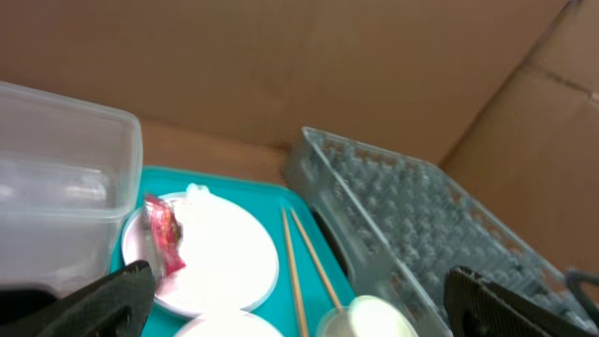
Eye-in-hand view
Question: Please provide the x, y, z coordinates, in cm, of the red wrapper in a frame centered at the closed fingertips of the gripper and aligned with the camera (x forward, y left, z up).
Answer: (23.9, 14.8, -3.2)

